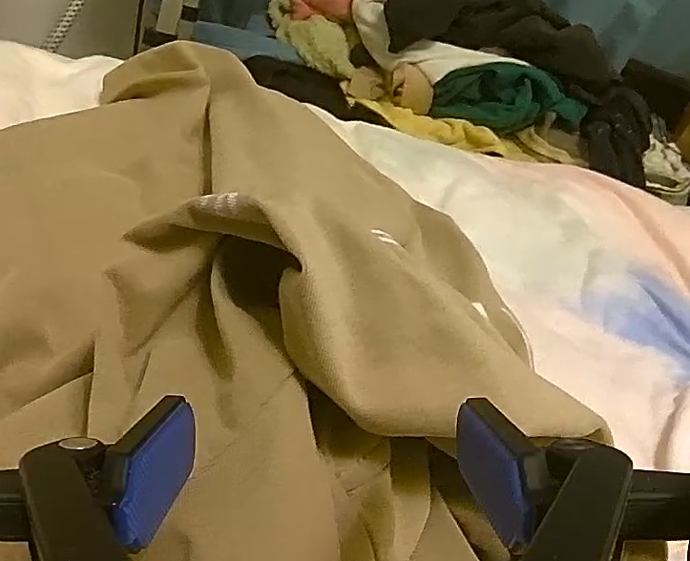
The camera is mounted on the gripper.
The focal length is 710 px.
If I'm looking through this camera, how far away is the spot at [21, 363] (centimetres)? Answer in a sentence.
In this image, the depth of the spot at [21, 363] is roughly 22.8 cm.

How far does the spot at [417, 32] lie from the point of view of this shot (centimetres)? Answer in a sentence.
The spot at [417, 32] sits 114.5 cm from the camera.

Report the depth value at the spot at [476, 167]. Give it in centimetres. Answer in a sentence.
The estimated depth of the spot at [476, 167] from the camera is 59.4 cm.

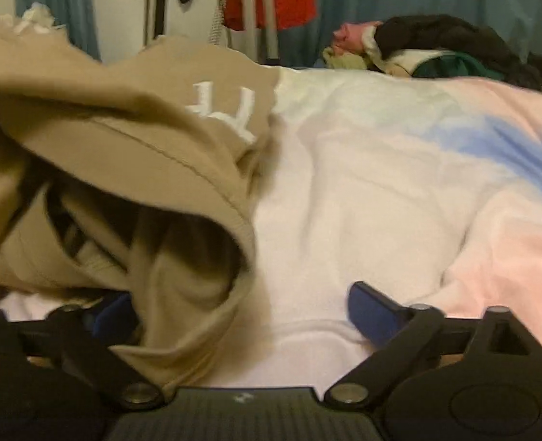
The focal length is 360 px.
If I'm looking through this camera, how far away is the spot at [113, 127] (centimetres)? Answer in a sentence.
In this image, the depth of the spot at [113, 127] is roughly 9.6 cm.

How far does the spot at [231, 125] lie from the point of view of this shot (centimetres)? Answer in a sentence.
The spot at [231, 125] sits 15.9 cm from the camera.

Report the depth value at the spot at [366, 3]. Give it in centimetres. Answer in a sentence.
The estimated depth of the spot at [366, 3] from the camera is 119.5 cm.

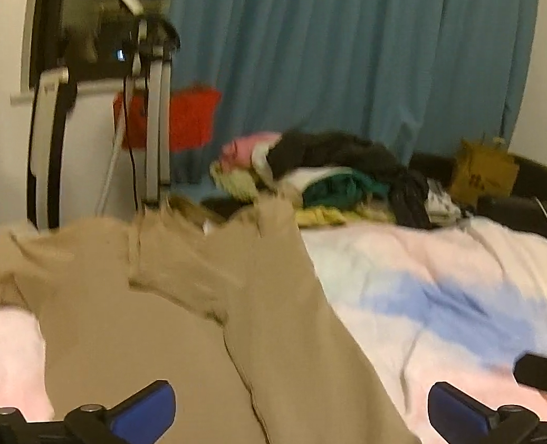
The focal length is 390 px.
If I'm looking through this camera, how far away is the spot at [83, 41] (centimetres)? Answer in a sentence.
In this image, the depth of the spot at [83, 41] is roughly 148.5 cm.

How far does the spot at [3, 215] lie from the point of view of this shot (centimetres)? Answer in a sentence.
The spot at [3, 215] sits 153.4 cm from the camera.

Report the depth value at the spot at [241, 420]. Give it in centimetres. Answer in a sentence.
The estimated depth of the spot at [241, 420] from the camera is 30.8 cm.

